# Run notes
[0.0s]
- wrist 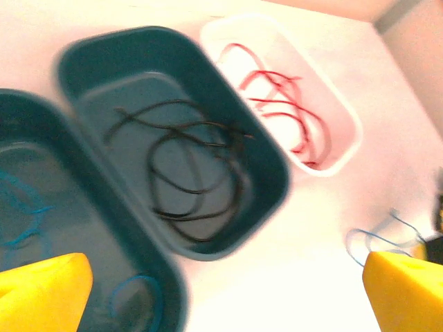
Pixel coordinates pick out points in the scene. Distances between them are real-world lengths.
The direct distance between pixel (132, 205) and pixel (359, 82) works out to 0.55 meters.
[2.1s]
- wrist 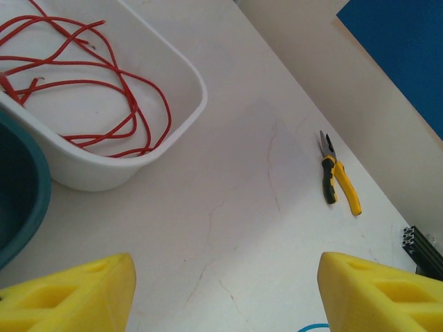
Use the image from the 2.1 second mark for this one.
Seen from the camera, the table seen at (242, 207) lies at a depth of 0.30 meters.
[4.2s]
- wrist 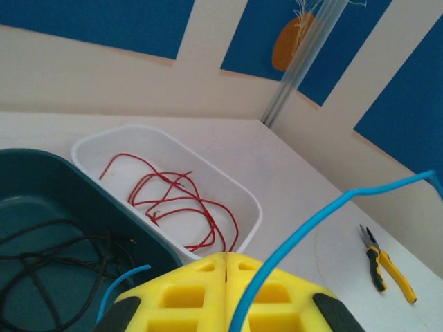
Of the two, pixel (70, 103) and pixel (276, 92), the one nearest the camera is pixel (70, 103).
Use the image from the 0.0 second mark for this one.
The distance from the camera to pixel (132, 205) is 0.22 meters.
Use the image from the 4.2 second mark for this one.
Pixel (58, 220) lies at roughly 0.31 meters from the camera.
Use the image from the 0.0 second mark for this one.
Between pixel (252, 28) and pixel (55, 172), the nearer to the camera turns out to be pixel (55, 172).
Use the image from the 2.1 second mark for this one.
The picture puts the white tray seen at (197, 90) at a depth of 0.26 meters.
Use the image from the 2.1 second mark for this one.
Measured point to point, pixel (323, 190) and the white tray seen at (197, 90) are 0.26 meters apart.
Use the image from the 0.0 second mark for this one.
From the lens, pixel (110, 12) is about 0.37 meters away.
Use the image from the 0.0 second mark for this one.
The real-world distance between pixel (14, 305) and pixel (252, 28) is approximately 0.43 meters.
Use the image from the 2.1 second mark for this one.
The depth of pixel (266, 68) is 0.53 meters.
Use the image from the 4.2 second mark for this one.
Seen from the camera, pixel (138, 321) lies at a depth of 0.05 meters.
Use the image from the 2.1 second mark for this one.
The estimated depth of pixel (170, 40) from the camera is 0.39 meters.
